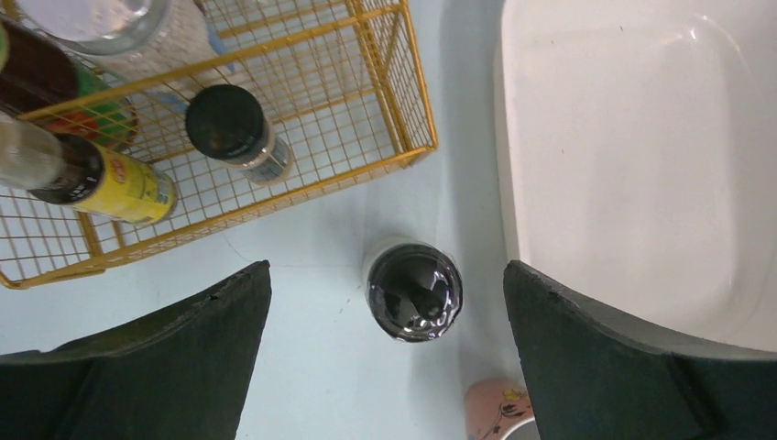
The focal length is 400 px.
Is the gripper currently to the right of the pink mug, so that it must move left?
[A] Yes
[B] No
B

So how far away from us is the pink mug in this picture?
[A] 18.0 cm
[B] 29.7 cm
B

